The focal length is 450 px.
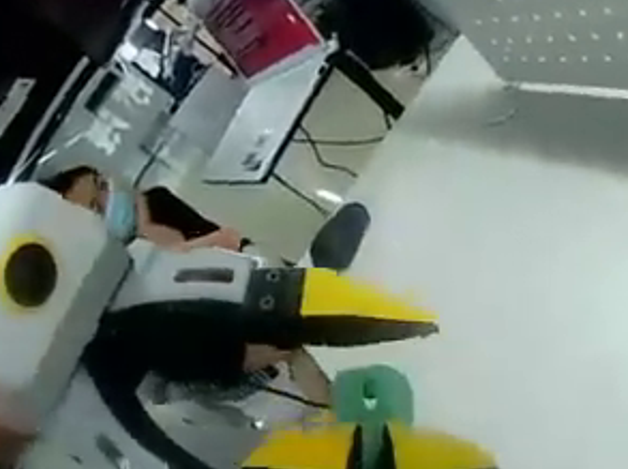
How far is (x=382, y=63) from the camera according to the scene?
2625 mm

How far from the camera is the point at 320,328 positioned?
0.156 metres

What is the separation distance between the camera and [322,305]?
0.512 ft

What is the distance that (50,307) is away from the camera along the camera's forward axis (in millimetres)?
140

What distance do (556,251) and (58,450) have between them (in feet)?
1.147

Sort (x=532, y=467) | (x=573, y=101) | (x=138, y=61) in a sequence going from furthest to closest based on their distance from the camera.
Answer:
1. (x=138, y=61)
2. (x=573, y=101)
3. (x=532, y=467)

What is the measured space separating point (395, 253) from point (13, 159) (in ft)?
19.741

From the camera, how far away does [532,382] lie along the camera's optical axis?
282 mm

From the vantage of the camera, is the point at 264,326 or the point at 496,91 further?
the point at 496,91

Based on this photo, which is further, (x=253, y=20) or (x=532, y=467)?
(x=253, y=20)

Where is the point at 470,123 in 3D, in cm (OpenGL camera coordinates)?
(18.1, 13.0, -49.6)

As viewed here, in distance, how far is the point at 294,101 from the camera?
68.9 cm

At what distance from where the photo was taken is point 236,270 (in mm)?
174

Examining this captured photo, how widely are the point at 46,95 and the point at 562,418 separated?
616.7cm

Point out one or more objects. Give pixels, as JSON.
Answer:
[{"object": "hook", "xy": [374, 395]}]

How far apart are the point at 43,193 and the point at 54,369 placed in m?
0.064

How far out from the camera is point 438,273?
16.42 inches

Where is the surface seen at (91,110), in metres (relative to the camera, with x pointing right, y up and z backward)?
(-2.842, 1.507, -5.071)
